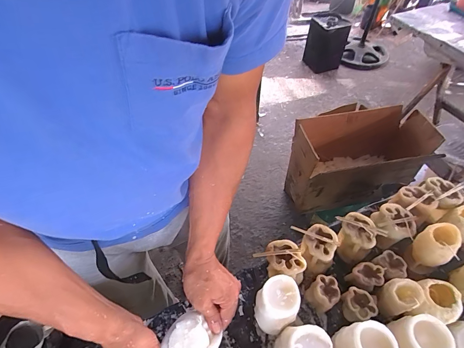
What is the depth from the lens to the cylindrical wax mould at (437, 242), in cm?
53.5
